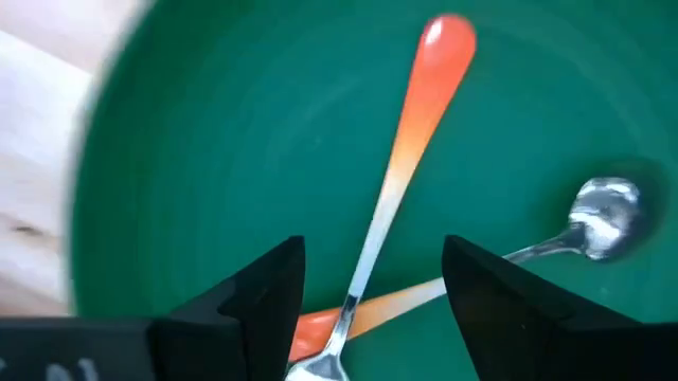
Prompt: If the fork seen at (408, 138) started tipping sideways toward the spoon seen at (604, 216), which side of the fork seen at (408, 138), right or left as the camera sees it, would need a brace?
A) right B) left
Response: A

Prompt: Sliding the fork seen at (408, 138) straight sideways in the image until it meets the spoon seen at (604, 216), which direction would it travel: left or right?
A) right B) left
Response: A

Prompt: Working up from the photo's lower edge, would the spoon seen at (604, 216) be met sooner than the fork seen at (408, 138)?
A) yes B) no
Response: A

